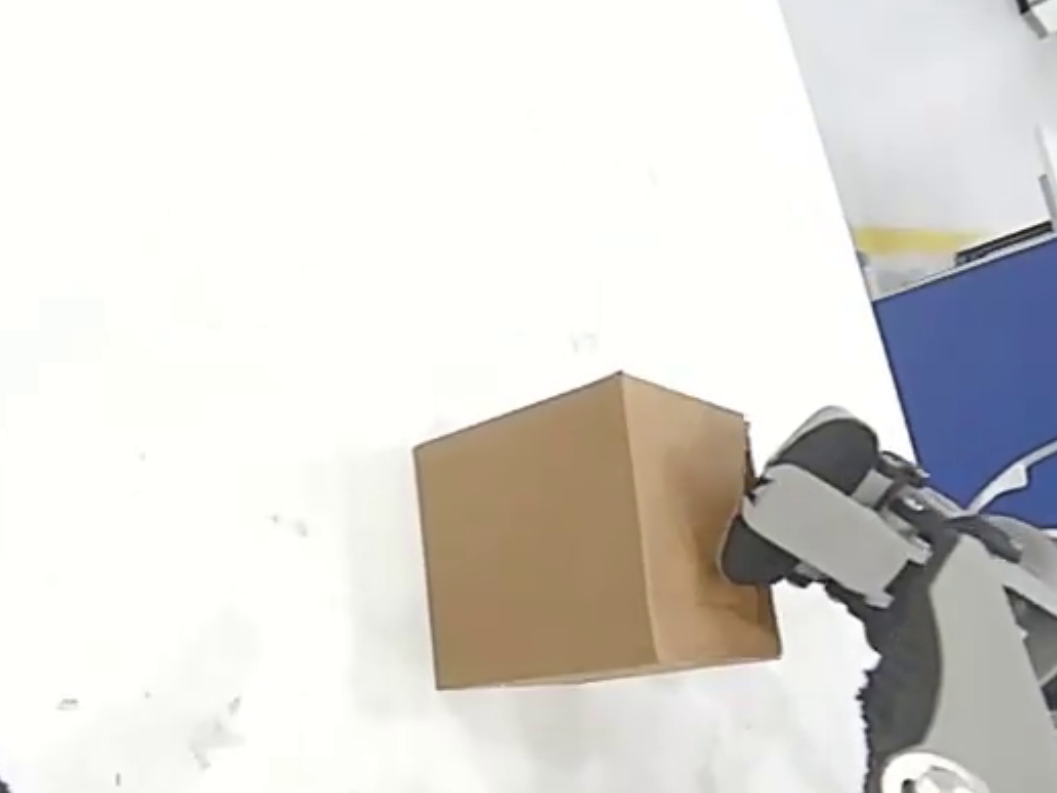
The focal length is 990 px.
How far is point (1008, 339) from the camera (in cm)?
117.3
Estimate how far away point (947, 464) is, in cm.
124.1
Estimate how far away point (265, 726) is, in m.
0.257
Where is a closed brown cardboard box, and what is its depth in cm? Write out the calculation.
Position in the image: (582, 541)
Edge pixels: (572, 389), (610, 682)
Size in pixels = √((610 − 572)² + (682 − 389)²) = 295 px
True size ≈ 8.4 cm
Distance from the camera = focal length × true size / size in pixels = 990 × 8.4 / 295 = 28.2 cm
